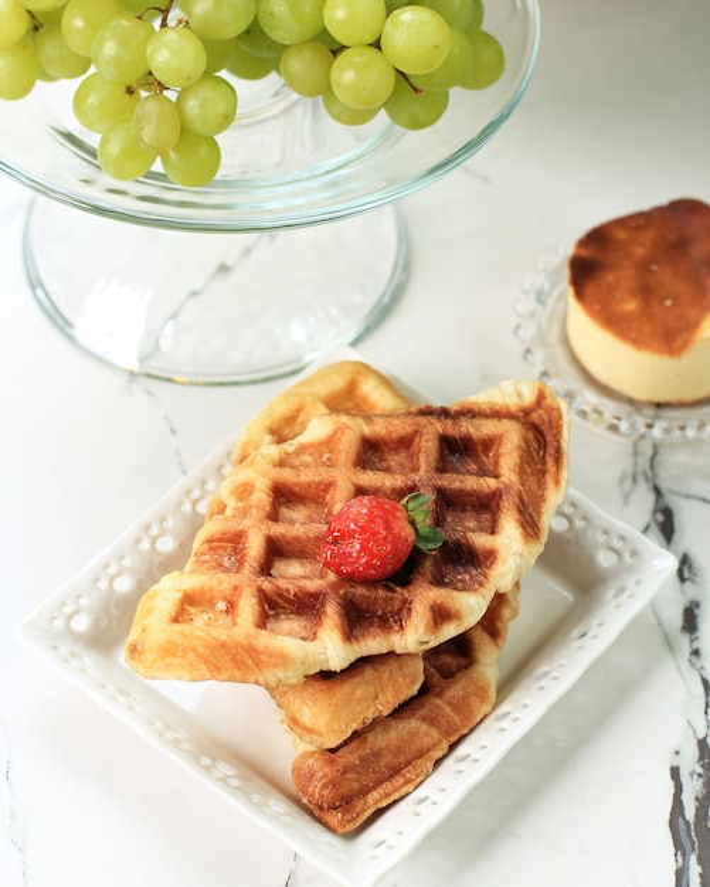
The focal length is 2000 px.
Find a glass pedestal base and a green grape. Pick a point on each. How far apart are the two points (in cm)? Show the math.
Glass pedestal base: pixel (211, 291), depth ≈ 77.3 cm
Green grape: pixel (102, 102), depth ≈ 62.5 cm
Gap in the image plane ≈ 5.3 cm
Depth gap = 77.3 − 62.5 = 14.8 cm
Distance = √(gap in the image plane² + depth gap²) = √(5.3² + 14.8²) = 15.7 cm
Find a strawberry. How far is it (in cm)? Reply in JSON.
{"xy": [377, 536], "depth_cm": 59.2}
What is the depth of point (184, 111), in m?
0.617
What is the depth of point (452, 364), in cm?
75.8
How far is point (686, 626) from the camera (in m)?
0.681
